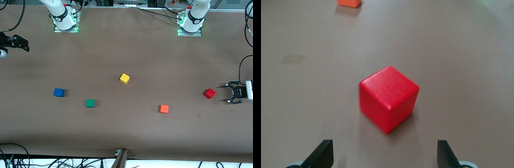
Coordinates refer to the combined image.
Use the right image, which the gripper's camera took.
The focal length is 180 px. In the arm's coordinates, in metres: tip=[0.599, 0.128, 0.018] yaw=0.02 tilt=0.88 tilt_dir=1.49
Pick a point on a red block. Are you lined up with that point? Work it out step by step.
Red block: pixel (388, 98)
Going straight down, the gripper lands at: (384, 155)
Gap right in the picture: about 0.001 m
Gap up in the picture: about 0.039 m
Picture right, in the arm's axes = (cos(yaw), sin(yaw)) = (cos(0.02), sin(0.02)) = (1.000, 0.020)
Picture up, in the arm's axes = (-sin(yaw), cos(yaw)) = (-0.020, 1.000)
Move = gap right * picture right + gap up * picture up = 0.001 * (1.000, 0.020) + 0.039 * (-0.020, 1.000) = (0.000, 0.039) m
New position = tip + move = (0.599, 0.128) + (0.000, 0.039) = (0.599, 0.167) m
Distance to move = sqrt(0.000^2 + 0.039^2) = 0.039 m
Lined up (within 0.02 m)? 0.039 >= 0.02, so no
